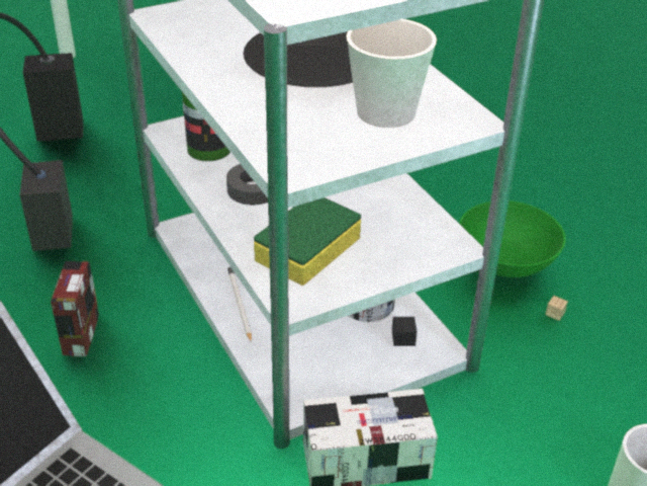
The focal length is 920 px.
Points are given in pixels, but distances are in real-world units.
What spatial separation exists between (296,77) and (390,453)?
406mm

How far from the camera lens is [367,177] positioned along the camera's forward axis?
859mm

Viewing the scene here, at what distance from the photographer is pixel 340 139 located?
895mm

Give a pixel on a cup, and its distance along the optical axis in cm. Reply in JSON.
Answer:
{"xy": [389, 77], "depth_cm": 86.7}

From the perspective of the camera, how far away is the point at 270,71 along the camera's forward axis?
73.4cm

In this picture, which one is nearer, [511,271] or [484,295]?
[484,295]

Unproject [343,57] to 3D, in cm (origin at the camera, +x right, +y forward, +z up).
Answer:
(2.2, 101.9, 20.5)

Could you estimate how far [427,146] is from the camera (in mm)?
888

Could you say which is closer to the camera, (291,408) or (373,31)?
(373,31)

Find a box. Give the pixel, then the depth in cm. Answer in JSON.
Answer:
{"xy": [75, 308], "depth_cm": 107.9}

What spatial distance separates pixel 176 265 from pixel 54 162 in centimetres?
22.6

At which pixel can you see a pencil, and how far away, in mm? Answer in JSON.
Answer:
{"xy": [240, 304], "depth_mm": 1173}

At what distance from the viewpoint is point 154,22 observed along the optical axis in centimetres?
108.6

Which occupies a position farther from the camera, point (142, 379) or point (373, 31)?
point (142, 379)

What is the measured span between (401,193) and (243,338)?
263 millimetres

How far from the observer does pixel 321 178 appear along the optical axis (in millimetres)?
843

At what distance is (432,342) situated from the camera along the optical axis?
1136 mm

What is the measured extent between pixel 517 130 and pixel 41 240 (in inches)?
27.29

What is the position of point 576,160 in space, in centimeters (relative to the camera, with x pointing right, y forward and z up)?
(40.8, 148.8, 13.3)

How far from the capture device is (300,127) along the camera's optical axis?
911 mm
